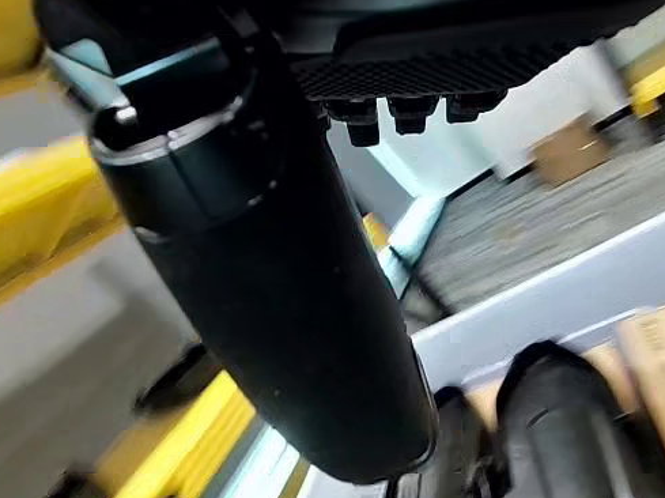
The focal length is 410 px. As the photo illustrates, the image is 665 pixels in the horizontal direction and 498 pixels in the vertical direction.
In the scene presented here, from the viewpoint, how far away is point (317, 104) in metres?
0.094

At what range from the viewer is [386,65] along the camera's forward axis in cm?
6.2

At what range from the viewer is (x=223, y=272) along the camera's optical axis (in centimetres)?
5.8

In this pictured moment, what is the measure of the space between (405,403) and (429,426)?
13 mm

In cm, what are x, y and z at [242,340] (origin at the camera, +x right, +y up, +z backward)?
(-1.4, -1.4, -6.5)

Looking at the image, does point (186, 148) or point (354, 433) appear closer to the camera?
point (186, 148)

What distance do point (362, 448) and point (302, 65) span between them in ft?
0.219

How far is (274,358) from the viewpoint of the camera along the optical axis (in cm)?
6.7

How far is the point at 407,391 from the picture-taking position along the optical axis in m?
0.079

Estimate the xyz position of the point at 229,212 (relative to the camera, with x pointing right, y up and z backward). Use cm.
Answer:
(-1.3, 0.5, -5.4)

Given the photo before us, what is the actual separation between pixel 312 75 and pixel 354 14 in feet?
0.050

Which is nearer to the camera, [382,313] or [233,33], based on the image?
[233,33]

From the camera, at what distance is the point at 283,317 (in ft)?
0.206

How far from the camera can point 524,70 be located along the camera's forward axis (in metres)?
0.062

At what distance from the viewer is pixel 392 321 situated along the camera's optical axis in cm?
7.4

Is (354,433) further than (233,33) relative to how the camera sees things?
Yes

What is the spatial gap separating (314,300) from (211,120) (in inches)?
1.12

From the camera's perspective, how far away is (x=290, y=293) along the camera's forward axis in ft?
0.200

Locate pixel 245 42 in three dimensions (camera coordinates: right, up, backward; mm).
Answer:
(-10, 25, -51)

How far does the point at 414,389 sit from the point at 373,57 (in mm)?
61
